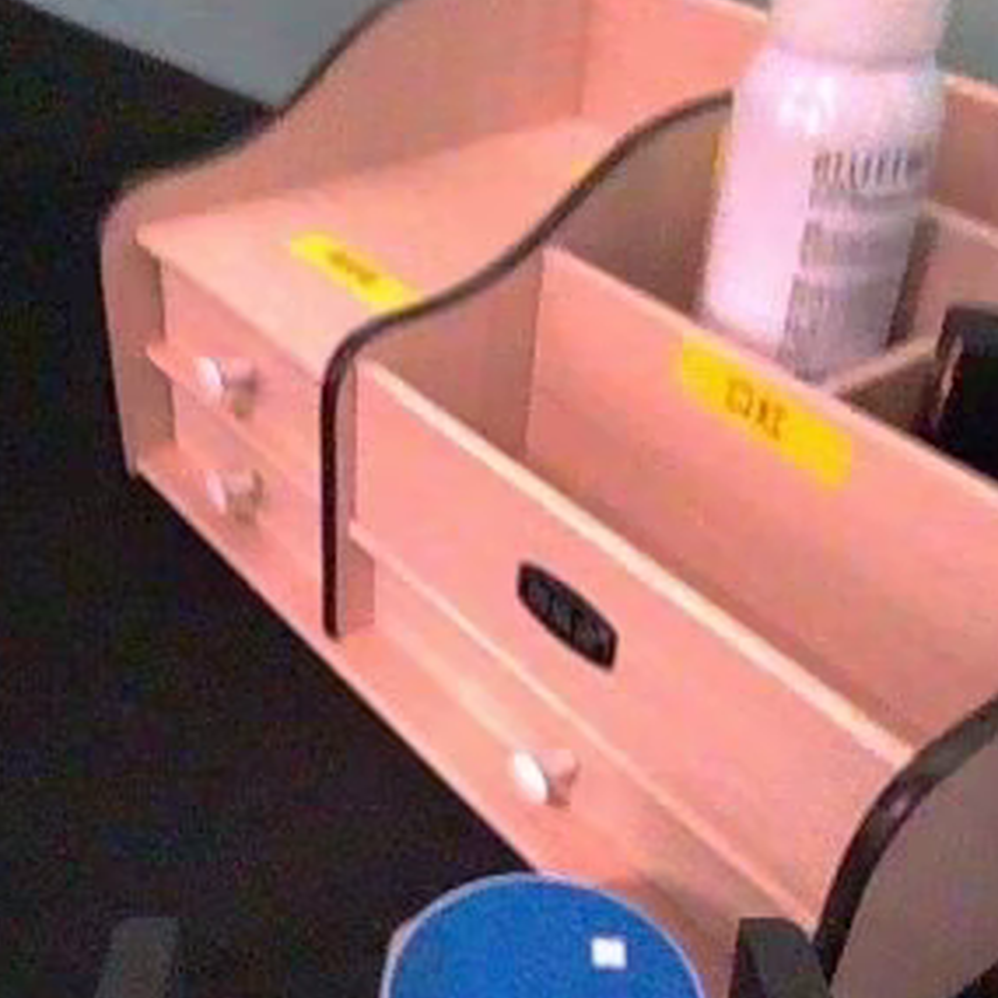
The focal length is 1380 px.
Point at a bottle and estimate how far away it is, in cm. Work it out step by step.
Pixel: (835, 120)
Edge pixels: (732, 109), (932, 147)
Size in pixels = √((932 − 732)² + (147 − 109)²) = 204 px
Physical size ≈ 4.2 cm
Depth = focal length × physical size / size in pixels = 1380 × 4.2 / 204 = 28.4 cm
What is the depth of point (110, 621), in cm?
39.0
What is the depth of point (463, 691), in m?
0.349
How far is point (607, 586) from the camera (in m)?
0.273
